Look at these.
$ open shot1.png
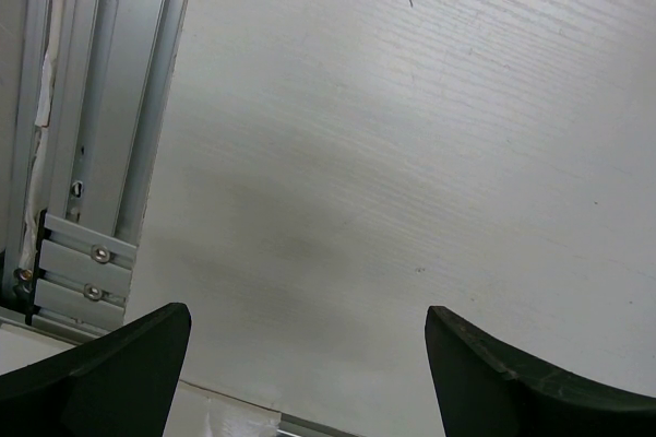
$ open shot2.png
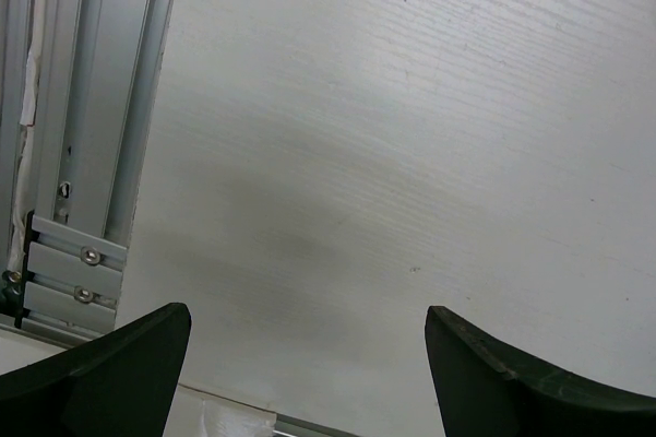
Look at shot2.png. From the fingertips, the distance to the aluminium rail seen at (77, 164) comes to 17.1 cm.
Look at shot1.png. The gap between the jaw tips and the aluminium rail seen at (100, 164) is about 16.7 cm.
